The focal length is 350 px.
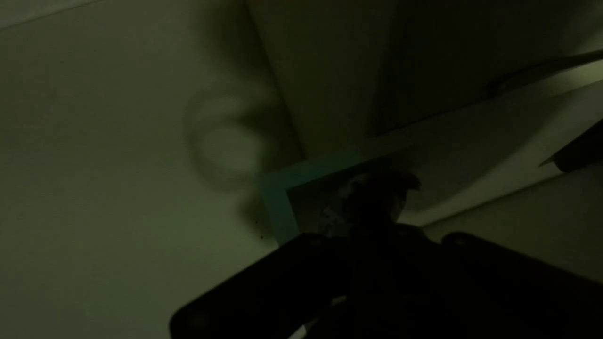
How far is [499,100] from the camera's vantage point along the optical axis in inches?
8.21

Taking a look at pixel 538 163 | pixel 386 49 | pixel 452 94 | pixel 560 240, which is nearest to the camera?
pixel 386 49

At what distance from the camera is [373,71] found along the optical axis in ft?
0.500

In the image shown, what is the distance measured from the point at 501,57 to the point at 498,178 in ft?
0.931

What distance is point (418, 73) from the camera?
159 mm

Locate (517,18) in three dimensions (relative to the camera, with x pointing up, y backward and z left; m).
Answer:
(0.064, -0.145, -0.090)

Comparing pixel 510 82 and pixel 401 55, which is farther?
pixel 510 82

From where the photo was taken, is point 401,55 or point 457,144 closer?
point 401,55

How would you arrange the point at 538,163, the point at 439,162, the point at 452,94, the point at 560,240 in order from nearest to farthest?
the point at 452,94 < the point at 439,162 < the point at 538,163 < the point at 560,240

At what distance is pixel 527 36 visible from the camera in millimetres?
161

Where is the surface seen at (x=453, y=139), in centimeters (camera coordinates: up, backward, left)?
(2.1, -22.7, -9.9)

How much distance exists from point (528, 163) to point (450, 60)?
0.976 ft

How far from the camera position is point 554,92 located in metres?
0.213

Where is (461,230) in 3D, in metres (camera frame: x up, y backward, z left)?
(-0.096, -0.567, -0.259)

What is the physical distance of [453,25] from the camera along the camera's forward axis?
0.135m

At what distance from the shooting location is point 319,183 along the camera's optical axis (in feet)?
0.669

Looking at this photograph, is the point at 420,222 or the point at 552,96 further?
the point at 420,222

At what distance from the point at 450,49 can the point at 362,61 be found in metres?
0.039

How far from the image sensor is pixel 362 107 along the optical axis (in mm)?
179

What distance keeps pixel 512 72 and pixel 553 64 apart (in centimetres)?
3.0

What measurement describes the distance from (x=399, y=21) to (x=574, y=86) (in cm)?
16.0

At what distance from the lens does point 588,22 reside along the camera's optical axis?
16.8cm

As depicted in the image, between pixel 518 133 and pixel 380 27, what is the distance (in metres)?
0.193
